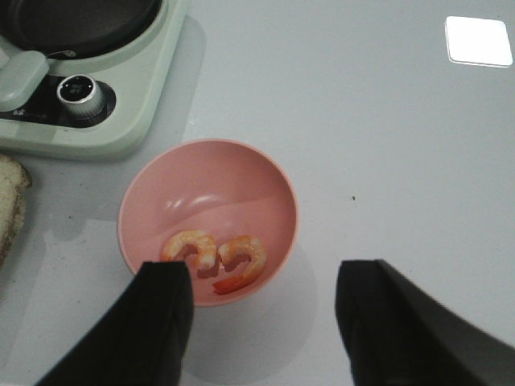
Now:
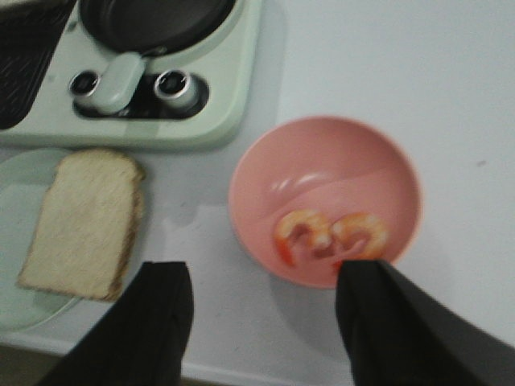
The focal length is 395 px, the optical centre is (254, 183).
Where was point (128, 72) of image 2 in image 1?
[29, 72]
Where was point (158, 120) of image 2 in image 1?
[55, 125]
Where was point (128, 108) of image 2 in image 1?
[23, 109]
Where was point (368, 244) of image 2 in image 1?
[248, 265]
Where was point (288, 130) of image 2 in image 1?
[188, 152]
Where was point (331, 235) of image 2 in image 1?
[217, 256]
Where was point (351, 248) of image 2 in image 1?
[233, 269]
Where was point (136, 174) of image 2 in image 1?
[21, 180]
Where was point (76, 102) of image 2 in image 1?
out of view
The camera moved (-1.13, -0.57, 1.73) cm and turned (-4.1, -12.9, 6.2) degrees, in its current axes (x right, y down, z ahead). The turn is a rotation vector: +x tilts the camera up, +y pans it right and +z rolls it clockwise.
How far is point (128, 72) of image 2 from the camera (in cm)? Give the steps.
Same point in image 1: (29, 72)
Lens distortion: small
With the camera's turn undone = (29, 72) rotated by (4.1, 12.9, -6.2) degrees = (121, 72)
Shift in x = 121 - 128 = -7 px, too small to triangulate
Depth ≈ 32.2 cm
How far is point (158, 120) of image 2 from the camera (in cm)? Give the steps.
Same point in image 1: (55, 125)
Lens distortion: small
With the camera's turn undone = (55, 125) rotated by (4.1, 12.9, -6.2) degrees = (149, 118)
Shift in x = 149 - 158 = -9 px, too small to triangulate
Depth ≈ 34.1 cm
